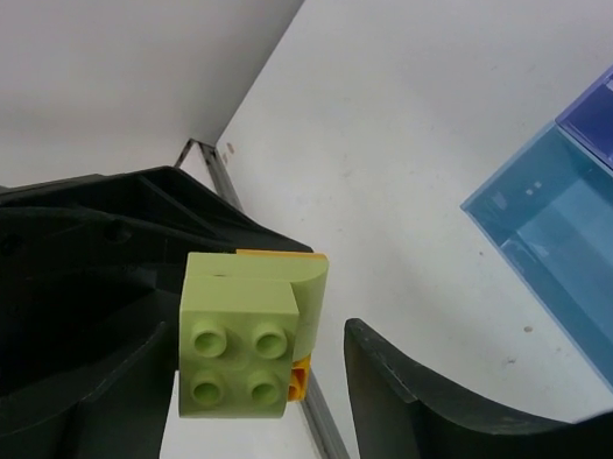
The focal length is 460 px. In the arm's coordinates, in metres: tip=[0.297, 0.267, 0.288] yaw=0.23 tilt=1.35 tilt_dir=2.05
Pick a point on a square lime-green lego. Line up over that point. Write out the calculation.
Square lime-green lego: at (239, 322)
Where the gripper would land: (559, 384)
Error right in the picture ≈ 0.016 m, ignoring height (the point only appears left of the landing spot because of the viewpoint)
Error up in the picture ≈ -0.004 m
Picture right, in the arm's axes = (cos(yaw), sin(yaw)) = (cos(0.23), sin(0.23)) = (0.974, 0.228)
Picture up, in the arm's axes = (-sin(yaw), cos(yaw)) = (-0.228, 0.974)
Move = error right × picture right + error up × picture up = 0.016 × (0.974, 0.228) + (-0.004) × (-0.228, 0.974) = (0.016, 0.000) m
Target = tip + move = (0.297, 0.267) + (0.016, 0.000) = (0.313, 0.267) m
Length of the move = √(0.016² + 0.000²) = 0.016 m
Lined up already (within 0.02 m)? 0.016 < 0.02, so yes
